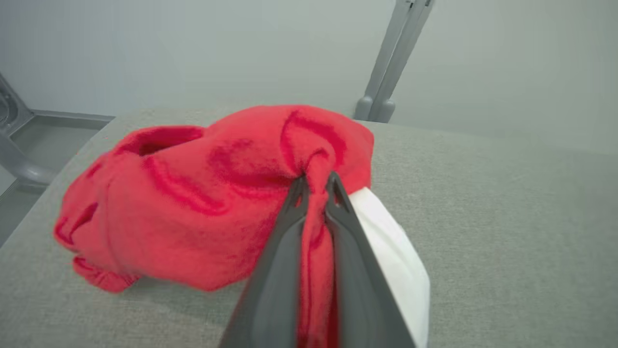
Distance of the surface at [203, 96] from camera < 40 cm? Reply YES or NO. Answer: NO
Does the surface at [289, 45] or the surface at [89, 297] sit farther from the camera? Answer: The surface at [289, 45].
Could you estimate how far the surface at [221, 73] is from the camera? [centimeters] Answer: 58.5 cm from the camera.
